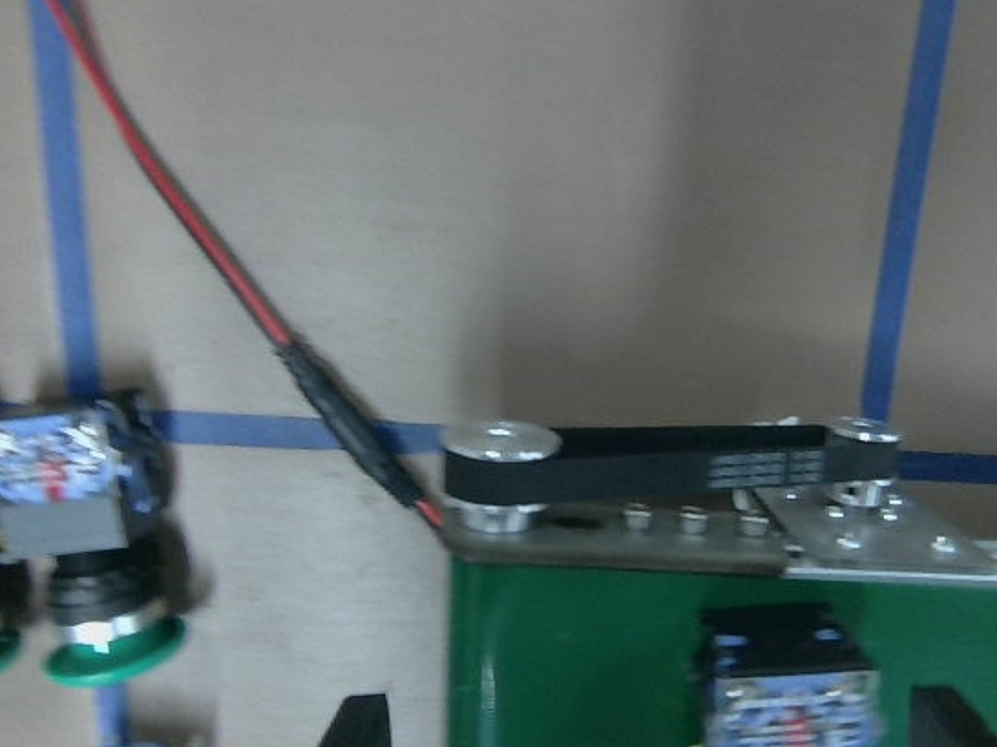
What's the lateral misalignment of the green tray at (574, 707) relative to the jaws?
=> 13 mm left.
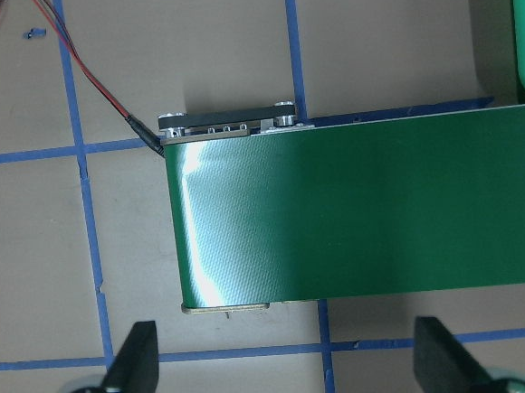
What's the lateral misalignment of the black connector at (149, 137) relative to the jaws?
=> 119 mm left.
